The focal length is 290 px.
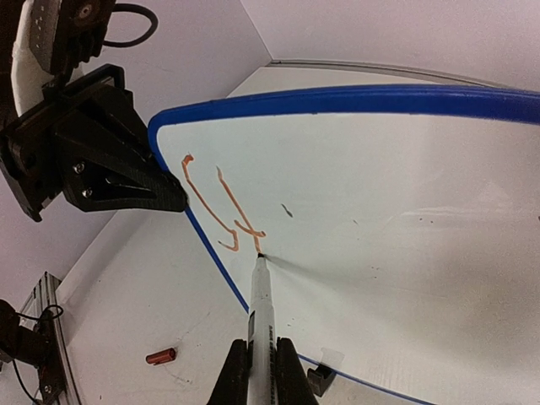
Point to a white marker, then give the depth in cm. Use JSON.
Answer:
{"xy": [261, 299], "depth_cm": 11.0}

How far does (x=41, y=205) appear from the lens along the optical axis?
0.477 ft

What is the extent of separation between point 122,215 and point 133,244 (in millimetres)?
108

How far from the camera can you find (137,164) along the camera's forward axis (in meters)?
0.136

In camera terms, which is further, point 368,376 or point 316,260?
point 368,376

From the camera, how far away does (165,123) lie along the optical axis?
0.384 ft

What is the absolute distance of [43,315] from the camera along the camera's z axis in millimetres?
431

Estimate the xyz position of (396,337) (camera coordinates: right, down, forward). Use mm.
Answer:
(65, 66, 124)

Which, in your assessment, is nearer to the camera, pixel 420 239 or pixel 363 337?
pixel 420 239

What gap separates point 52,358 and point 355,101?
556 mm

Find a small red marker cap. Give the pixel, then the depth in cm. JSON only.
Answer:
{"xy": [160, 356], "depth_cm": 28.9}

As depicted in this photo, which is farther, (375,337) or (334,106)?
(375,337)

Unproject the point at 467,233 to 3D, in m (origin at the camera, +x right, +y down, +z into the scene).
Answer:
(0.058, 0.009, 0.069)

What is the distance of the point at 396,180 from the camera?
0.240 feet

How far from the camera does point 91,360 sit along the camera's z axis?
0.342 metres

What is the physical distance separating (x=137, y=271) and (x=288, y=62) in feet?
1.838

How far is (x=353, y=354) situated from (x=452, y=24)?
1.465 ft

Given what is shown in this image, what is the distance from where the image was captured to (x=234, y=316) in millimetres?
294

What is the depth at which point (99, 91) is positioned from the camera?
14.2 centimetres
